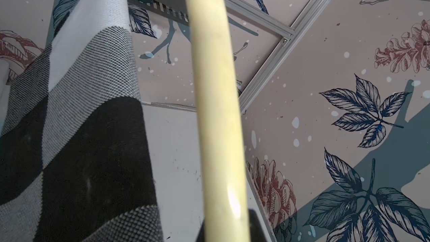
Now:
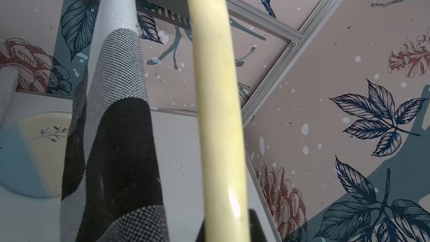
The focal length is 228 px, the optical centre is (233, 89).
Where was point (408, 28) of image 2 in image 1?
[394, 25]
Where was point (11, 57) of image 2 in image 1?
[1, 50]
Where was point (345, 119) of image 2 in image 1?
[334, 113]
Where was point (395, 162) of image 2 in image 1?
[380, 153]
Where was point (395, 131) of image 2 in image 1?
[380, 123]
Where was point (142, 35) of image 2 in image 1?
[135, 29]
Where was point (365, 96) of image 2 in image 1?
[353, 90]
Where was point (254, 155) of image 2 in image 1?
[246, 149]
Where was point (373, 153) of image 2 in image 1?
[360, 145]
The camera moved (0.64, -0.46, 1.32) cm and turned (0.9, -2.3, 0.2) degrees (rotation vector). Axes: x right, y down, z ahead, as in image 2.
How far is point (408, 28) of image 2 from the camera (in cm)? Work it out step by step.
Same point in image 1: (394, 25)
Lens distortion: small, but non-square pixels can throw off triangulation
Estimated depth ≈ 54.9 cm
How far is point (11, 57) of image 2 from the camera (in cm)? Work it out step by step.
Same point in image 1: (1, 50)
Lens distortion: small
With the camera's turn undone = (1, 50) rotated by (-0.9, 2.3, -0.2) degrees = (19, 56)
Shift in x = 19 - 11 = 8 px, too small to triangulate
Estimated depth ≈ 55.2 cm
